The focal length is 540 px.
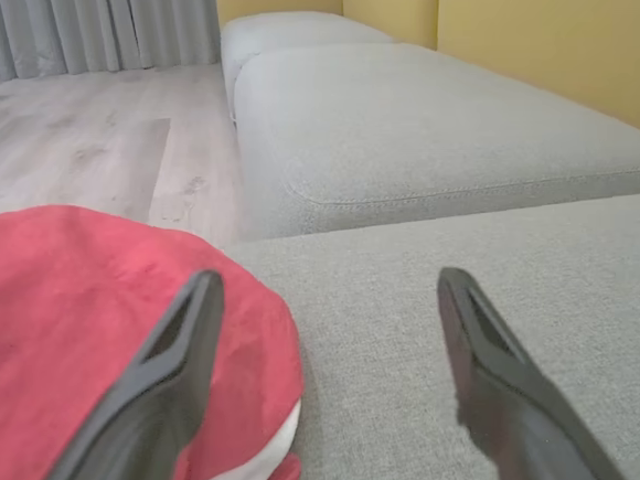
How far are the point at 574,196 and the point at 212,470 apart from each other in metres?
0.579

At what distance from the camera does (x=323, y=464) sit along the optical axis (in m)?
0.231

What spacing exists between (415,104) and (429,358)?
616 millimetres

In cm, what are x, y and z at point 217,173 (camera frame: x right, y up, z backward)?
(-30.6, 19.9, -163.4)

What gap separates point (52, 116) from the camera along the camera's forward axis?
2.391 metres

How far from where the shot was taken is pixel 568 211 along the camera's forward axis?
1.509 feet

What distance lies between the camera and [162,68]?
3.416 metres

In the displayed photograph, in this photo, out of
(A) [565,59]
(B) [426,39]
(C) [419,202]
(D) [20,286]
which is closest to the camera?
(D) [20,286]

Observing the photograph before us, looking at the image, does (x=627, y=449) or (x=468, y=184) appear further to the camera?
(x=468, y=184)

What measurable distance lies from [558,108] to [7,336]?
843 mm

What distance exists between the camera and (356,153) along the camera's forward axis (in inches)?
26.59

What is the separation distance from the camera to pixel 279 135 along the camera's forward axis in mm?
813

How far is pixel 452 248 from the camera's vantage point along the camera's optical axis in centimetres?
40.2

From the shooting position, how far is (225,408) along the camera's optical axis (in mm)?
205

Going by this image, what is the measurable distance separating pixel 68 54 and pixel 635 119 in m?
3.329

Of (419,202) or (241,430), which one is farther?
(419,202)

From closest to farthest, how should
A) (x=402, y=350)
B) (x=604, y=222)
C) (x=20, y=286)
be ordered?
1. (x=20, y=286)
2. (x=402, y=350)
3. (x=604, y=222)

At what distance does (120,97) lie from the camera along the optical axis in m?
2.663

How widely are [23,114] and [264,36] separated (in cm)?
134.3

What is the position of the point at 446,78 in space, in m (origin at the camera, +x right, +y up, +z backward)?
(0.240, 0.305, -1.019)

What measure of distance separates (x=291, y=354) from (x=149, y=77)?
124.92 inches

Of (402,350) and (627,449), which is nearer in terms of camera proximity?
(627,449)

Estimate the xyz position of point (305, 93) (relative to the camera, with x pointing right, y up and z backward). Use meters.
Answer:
(-0.026, 0.265, -0.979)
